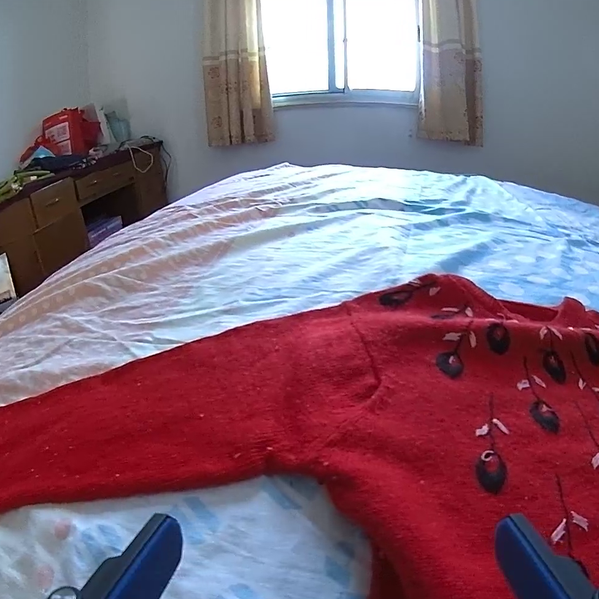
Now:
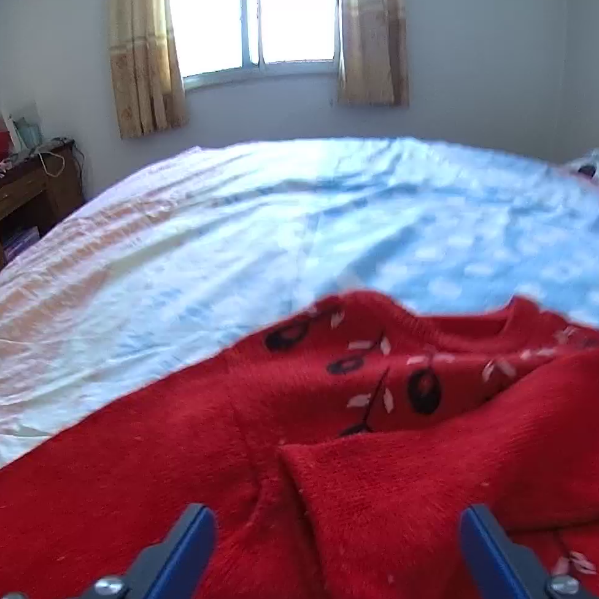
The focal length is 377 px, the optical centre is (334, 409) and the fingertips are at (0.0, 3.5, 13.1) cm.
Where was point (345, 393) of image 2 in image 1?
[442, 330]
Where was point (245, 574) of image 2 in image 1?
[371, 423]
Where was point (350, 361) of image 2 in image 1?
[444, 316]
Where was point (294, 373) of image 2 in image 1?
[404, 317]
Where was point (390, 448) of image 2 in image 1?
[474, 367]
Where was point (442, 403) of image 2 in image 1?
[511, 346]
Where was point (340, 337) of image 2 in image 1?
[436, 302]
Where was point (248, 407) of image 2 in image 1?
[370, 333]
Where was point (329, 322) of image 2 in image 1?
[428, 291]
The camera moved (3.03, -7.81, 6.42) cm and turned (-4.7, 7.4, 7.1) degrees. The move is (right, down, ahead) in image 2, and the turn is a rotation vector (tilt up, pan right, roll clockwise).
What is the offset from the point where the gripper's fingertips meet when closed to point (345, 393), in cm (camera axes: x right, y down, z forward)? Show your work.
Same point in image 1: (442, 330)
Lens distortion: small
Without the rotation = (442, 330) rotated by (4.7, -7.4, -7.1) degrees = (380, 290)
Shift in y = 290 - 393 = -103 px
Pixels from centre = 290 - 409 = -119 px
Depth = (focal length * move down - pixels from centre * move ahead) / shift = (377 * (-7.81) - (-119) * 6.42) / (-103) = (-2944.37 - (-763.98)) / (-103) = -2180.39 / (-103) = 21.2 cm
Right of the camera = (x - centre x) * depth / focal length = (345 - 334) * 21.2 / 377 = 0.6 cm
Down from the camera = (y - centre y) * depth / focal length = (393 - 409) * 21.2 / 377 = -0.9 cm
Offset = (right, down, depth) - fingertips = (0.6, -0.9, 21.2) - (0.0, 3.5, 13.1) = (0.6, -4.4, 8.1) cm
Would closing now pinch that exact spot? no
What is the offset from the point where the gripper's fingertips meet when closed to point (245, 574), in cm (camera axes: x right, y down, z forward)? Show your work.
Same point in image 1: (371, 423)
Lens distortion: too large to triangulate
Depth ≈ 14.1 cm
Right of the camera ≈ -3.6 cm
Down from the camera ≈ 6.8 cm
Offset = (right, down, depth) - fingertips = (-3.6, 6.8, 14.1) - (0.0, 3.5, 13.1) = (-3.6, 3.3, 1.0) cm
Would closing now pinch that exact spot? no
